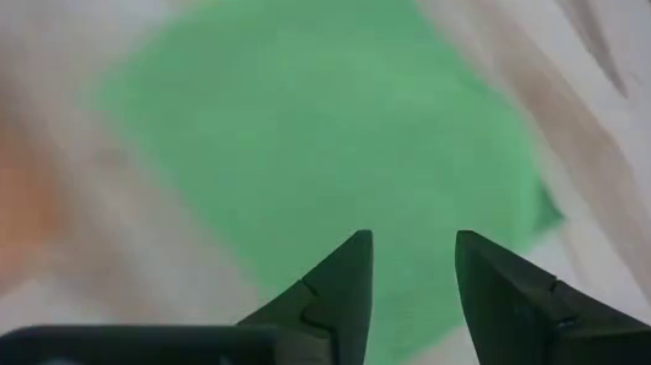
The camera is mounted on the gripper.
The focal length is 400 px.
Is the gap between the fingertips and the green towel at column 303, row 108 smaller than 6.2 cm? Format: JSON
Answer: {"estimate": false}
